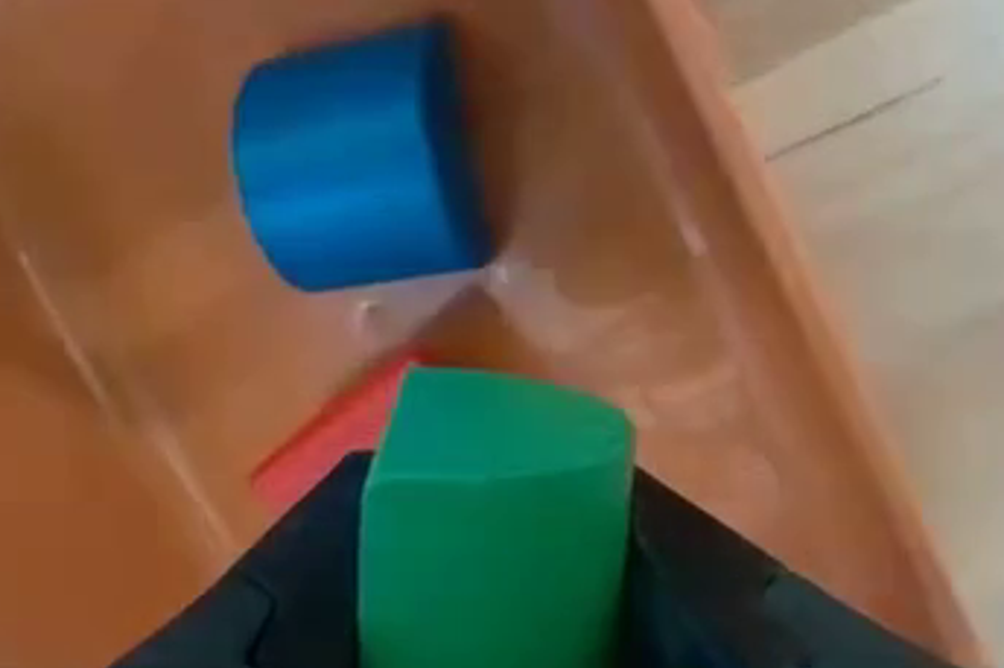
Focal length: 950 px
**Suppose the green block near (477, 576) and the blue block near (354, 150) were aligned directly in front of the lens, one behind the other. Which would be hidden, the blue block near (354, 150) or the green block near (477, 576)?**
the blue block

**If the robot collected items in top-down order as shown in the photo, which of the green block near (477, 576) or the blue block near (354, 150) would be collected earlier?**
the blue block

